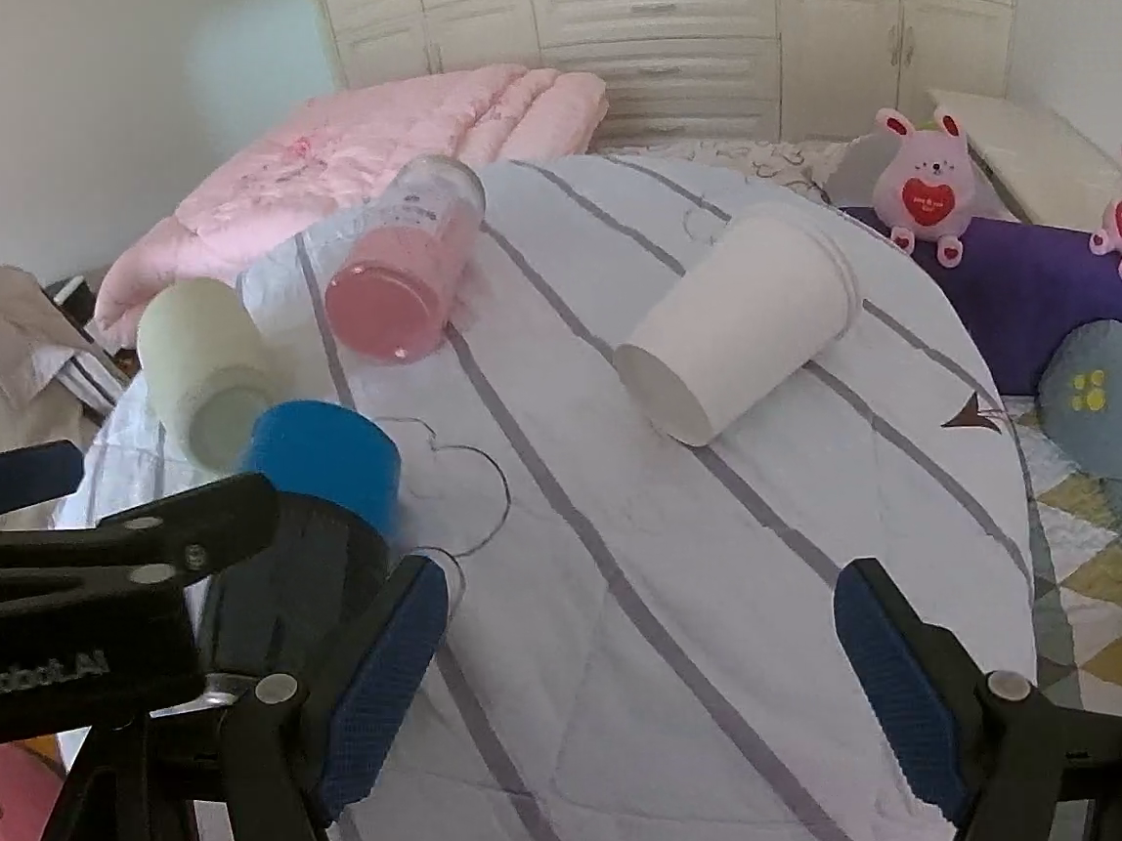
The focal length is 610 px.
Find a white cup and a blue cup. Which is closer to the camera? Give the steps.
White cup: pixel (738, 317), depth: about 22.1 cm
Blue cup: pixel (323, 469), depth: about 18.1 cm
Depths: 18.1 < 22.1
Answer: blue cup
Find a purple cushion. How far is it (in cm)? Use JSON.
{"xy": [1041, 298], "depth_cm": 56.4}
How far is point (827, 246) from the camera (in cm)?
22.9
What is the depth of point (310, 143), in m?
1.148
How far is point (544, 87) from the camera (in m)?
1.352
